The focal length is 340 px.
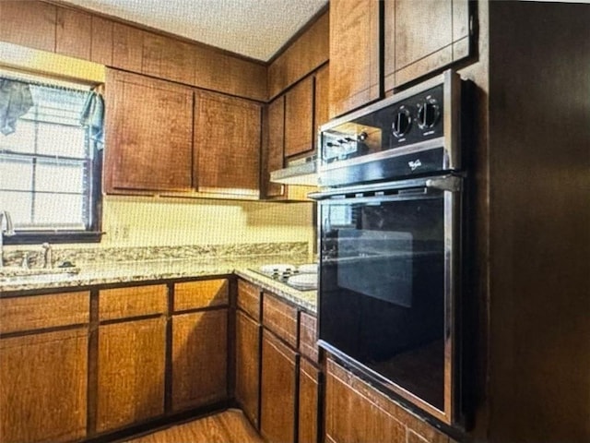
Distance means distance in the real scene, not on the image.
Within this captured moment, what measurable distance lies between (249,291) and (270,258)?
823 millimetres

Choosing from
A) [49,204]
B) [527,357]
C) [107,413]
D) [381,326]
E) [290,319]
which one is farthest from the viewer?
[49,204]

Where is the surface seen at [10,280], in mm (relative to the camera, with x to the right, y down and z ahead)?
(-1483, 305, 1795)

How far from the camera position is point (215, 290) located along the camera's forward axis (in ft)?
7.25

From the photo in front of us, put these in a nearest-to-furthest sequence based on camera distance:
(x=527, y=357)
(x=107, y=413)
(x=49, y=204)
(x=527, y=357)
(x=107, y=413)
(x=49, y=204)

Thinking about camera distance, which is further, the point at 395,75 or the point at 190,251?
the point at 190,251

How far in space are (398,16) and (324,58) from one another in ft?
3.55

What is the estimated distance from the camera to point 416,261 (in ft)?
2.96

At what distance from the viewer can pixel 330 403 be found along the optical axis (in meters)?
1.29

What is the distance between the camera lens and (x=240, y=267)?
93.4 inches

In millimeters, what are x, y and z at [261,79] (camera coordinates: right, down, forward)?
(-262, -1103, 2684)

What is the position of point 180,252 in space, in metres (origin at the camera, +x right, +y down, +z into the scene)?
(-0.88, 0.24, 2.65)

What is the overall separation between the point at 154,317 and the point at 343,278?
4.44ft

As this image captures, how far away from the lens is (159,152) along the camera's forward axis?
233 centimetres

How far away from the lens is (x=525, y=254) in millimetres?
822

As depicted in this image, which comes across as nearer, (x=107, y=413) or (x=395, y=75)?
(x=395, y=75)

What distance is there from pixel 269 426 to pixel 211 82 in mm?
2231

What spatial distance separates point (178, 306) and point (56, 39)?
173 cm

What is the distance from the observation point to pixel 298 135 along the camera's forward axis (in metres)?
2.32

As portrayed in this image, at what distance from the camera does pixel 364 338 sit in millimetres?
1091

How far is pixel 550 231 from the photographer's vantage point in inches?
34.0

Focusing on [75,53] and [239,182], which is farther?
[239,182]

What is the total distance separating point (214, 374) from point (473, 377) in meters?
1.80
